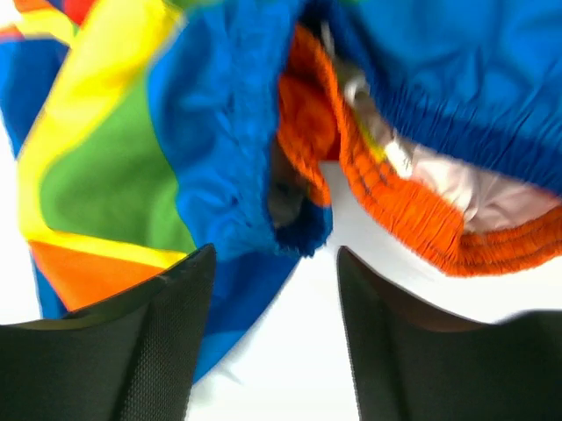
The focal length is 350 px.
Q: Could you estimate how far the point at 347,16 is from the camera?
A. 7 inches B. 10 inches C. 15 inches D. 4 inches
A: A
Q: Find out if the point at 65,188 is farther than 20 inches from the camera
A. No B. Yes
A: A
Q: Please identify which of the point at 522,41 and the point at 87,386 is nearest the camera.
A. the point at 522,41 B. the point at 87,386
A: B
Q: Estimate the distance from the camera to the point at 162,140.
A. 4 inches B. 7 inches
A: B
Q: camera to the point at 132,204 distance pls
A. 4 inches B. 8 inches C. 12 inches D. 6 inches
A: B
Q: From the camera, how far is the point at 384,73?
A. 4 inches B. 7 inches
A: B
